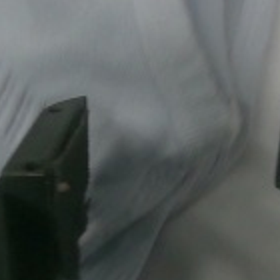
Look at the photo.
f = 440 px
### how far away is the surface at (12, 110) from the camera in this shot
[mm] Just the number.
154

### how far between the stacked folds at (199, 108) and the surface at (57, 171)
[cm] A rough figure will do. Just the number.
8

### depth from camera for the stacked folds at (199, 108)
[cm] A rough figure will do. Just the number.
15

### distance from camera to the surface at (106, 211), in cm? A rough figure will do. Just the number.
14

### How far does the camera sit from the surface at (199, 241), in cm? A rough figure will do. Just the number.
16

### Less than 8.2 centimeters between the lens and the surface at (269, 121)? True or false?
false

